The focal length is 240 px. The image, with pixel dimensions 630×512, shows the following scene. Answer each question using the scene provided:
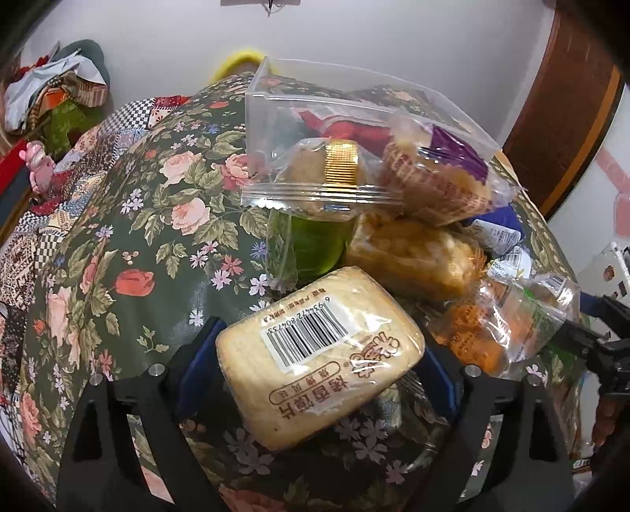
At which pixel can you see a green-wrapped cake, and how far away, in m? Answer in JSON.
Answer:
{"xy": [311, 240], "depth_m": 0.112}

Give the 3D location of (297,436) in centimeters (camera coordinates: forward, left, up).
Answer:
(6.5, 0.6, -6.2)

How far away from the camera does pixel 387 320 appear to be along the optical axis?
0.09 metres

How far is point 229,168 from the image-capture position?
0.669 feet

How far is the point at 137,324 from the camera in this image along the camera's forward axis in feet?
0.35

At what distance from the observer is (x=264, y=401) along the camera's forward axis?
2.79 inches

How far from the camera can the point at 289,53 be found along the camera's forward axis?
98.1 centimetres

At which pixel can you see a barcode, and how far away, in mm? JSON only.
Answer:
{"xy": [308, 335], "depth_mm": 87}

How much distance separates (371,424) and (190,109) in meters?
0.48

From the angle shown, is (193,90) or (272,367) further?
(193,90)

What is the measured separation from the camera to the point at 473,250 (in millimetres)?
113

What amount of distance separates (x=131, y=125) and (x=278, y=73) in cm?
68.3

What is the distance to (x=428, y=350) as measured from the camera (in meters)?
0.08

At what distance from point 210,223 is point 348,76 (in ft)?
0.83

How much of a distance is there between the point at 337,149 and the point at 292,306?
6.3 centimetres

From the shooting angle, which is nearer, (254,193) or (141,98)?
(254,193)

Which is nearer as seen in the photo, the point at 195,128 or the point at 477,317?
the point at 477,317

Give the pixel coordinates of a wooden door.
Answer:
[567, 110]

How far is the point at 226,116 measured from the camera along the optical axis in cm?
25.5

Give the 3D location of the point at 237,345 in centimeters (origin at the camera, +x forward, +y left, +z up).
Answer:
(8.4, 3.0, -3.4)
